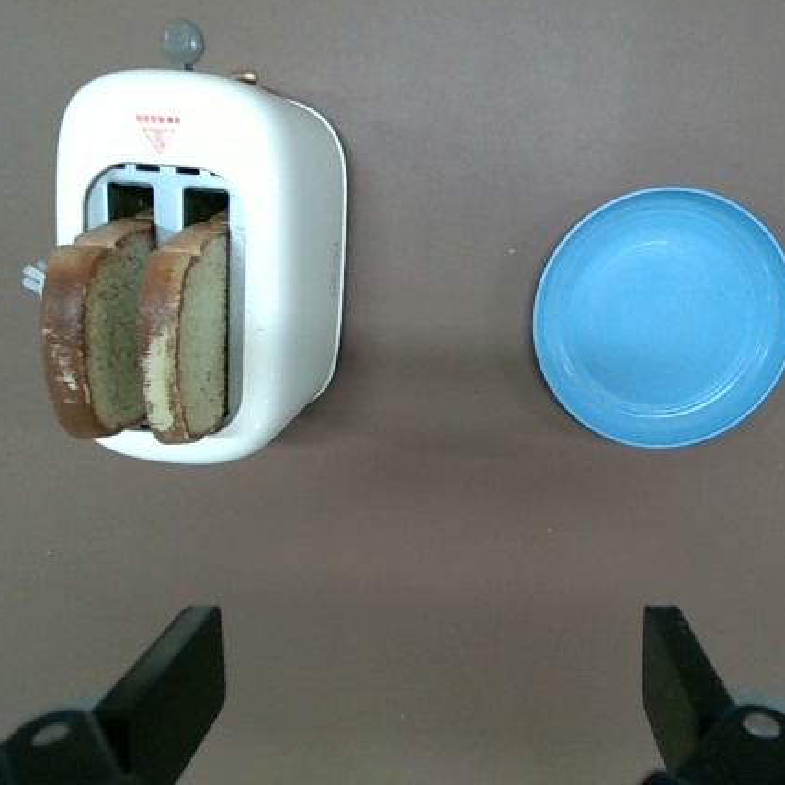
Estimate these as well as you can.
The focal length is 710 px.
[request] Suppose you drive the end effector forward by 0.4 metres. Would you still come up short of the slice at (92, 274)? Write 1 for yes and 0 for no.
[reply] 0
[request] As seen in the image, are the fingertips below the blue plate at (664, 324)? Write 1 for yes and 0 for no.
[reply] 1.
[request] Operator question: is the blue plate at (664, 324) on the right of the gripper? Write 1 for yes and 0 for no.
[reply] 1
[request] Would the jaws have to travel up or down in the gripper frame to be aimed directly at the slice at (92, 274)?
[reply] Up.
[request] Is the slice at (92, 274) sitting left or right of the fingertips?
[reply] Left.
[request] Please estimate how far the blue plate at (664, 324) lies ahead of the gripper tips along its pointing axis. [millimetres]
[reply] 396 millimetres.
